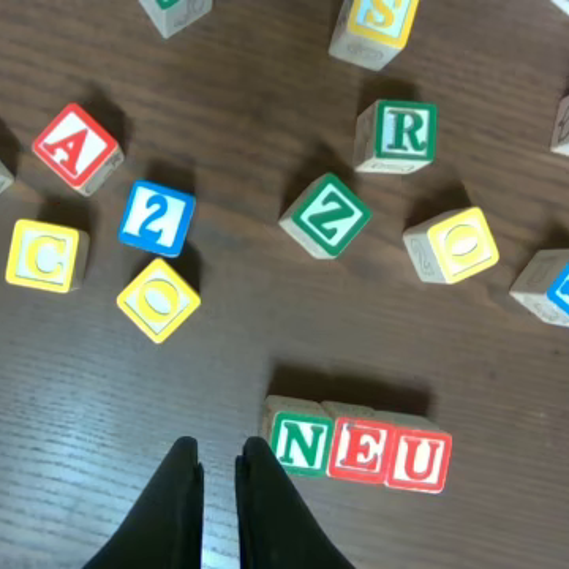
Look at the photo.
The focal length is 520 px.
### Hey, quick question: would the yellow-faced cube at (157, 301) be too wide for the gripper if the fingers open to 5 cm?
No.

### In which direction, left or right, would the yellow-faced cube at (157, 301) need to slide to be horizontally centred in this wrist-camera image?
Right.

